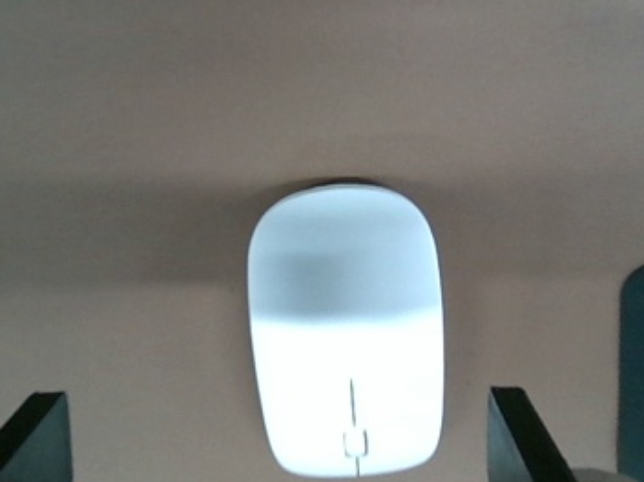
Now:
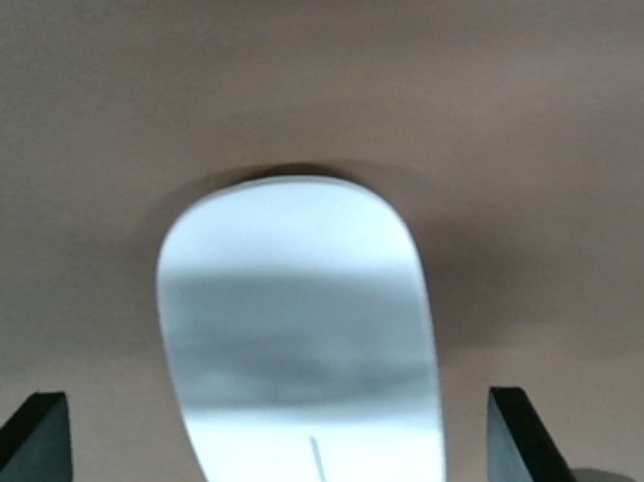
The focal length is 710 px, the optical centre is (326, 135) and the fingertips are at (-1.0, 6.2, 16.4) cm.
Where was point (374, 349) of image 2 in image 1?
[400, 322]
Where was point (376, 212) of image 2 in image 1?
[410, 214]
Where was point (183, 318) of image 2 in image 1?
[263, 290]
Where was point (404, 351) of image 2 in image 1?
[422, 325]
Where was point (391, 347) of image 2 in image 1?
[412, 322]
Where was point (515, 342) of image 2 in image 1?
[497, 326]
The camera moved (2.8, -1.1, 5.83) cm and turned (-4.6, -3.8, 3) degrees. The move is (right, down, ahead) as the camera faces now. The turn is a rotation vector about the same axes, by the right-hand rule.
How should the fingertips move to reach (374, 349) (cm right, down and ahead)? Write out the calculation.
In image 1: (400, 322)
Lens distortion: small
With the camera's turn undone = (400, 322) rotated by (4.6, 3.8, -3) degrees = (454, 258)
Shift in y = 258 - 349 = -91 px
Pixels from centre = 258 - 135 = 123 px
Depth = (focal length * move down - pixels from centre * move ahead) / shift = (710 * (-1.1) - 123 * 5.83) / (-91) = (-781 - 717.09) / (-91) = -1498.09 / (-91) = 16.5 cm
Right of the camera = (x - centre x) * depth / focal length = (374 - 326) * 16.5 / 710 = 1.1 cm
Down from the camera = (y - centre y) * depth / focal length = (349 - 135) * 16.5 / 710 = 5.0 cm
From the fingertips = (right, down, depth) - fingertips = (1.1, 5.0, 16.5) - (-1.0, 6.2, 16.4) = (2.1, -1.2, 0.1) cm
Is that point where the fingertips would close? maybe
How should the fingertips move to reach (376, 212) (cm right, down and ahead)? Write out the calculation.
In image 1: (410, 214)
Lens distortion: small
With the camera's turn undone = (410, 214) rotated by (4.6, 3.8, -3) degrees = (460, 151)
Shift in x = 460 - 376 = 84 px
Pixels from centre = 460 - 326 = 134 px
Depth = (focal length * move right - pixels from centre * move ahead) / shift = (710 * 2.8 - 134 * 5.83) / 84 = (1988 - 781.22) / 84 = 1206.78 / 84 = 14.4 cm
Right of the camera = (x - centre x) * depth / focal length = (376 - 326) * 14.4 / 710 = 1.0 cm
Down from the camera = (y - centre y) * depth / focal length = (212 - 135) * 14.4 / 710 = 1.6 cm
From the fingertips = (right, down, depth) - fingertips = (1.0, 1.6, 14.4) - (-1.0, 6.2, 16.4) = (2.0, -4.6, -2.0) cm
Is that point where the fingertips would close? no
